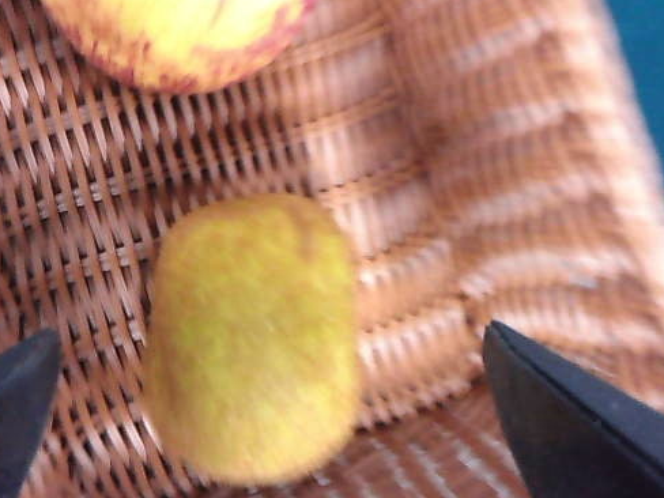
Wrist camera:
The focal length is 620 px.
The golden oval fruit has a width of 5.0 cm.
In camera coordinates, the golden oval fruit has a depth of 13.7 cm.
